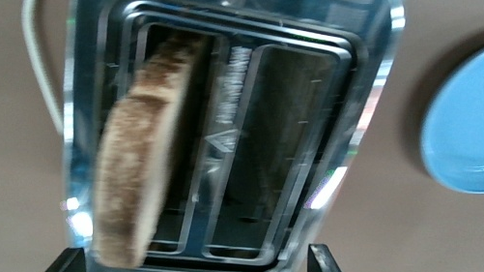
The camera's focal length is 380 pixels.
Does the bread slice have to move farther from or closer to the camera to get to the blue plate seen at column 474, row 141?
Farther.
Left or right: which lateral move takes the gripper away from the bread slice?
Right.
hand right of the blue plate seen at column 474, row 141?
No.
